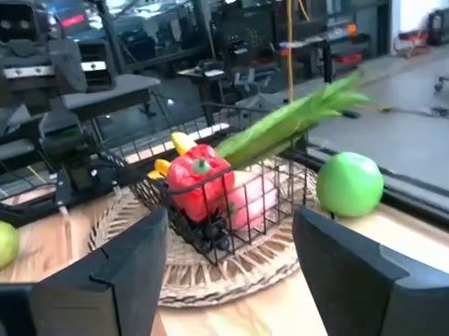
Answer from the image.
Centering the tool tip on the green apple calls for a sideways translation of sixteen centimetres to the right.
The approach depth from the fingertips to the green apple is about twenty-four centimetres.
